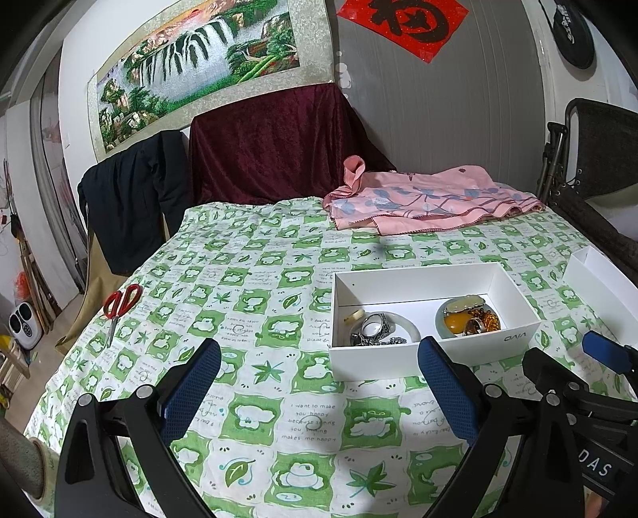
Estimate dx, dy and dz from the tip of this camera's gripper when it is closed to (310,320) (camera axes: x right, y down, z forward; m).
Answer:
(-0.010, 0.016, 0.119)

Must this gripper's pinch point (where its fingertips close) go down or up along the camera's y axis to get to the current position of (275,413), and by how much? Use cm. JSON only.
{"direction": "down", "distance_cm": 7.6}

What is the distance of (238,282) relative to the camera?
32.5 centimetres

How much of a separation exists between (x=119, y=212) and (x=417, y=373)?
980 millimetres

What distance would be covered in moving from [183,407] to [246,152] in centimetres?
60.7

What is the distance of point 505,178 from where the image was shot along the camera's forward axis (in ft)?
2.093

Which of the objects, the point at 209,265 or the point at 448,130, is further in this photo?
the point at 448,130

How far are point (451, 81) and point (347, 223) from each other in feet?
2.084

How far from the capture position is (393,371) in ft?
0.571

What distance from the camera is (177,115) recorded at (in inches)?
25.10

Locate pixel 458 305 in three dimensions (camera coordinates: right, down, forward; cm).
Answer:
(13.5, 3.3, 21.2)

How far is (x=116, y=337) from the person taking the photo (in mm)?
246

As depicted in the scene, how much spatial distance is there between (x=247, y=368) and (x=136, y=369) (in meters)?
0.142

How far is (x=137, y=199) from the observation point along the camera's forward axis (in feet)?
2.160

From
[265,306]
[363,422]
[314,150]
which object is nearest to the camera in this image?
[363,422]

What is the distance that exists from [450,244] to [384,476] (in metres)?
0.323

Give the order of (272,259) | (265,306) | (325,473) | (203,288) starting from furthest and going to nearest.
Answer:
(272,259)
(203,288)
(265,306)
(325,473)

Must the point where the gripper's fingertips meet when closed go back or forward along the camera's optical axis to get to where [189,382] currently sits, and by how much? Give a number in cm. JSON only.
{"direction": "back", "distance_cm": 6.1}

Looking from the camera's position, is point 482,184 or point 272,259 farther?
point 482,184

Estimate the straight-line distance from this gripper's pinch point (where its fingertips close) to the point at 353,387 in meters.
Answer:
0.082

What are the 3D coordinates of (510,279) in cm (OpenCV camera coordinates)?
(18.9, 0.9, 19.1)

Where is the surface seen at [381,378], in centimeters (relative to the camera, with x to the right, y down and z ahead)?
(4.9, 8.7, 18.2)

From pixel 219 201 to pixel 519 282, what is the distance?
0.683 metres

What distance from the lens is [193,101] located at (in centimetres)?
60.9

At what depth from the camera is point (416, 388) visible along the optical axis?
17.0 centimetres

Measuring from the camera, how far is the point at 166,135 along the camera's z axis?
0.633 meters

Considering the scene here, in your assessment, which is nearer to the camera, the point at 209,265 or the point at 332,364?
the point at 332,364
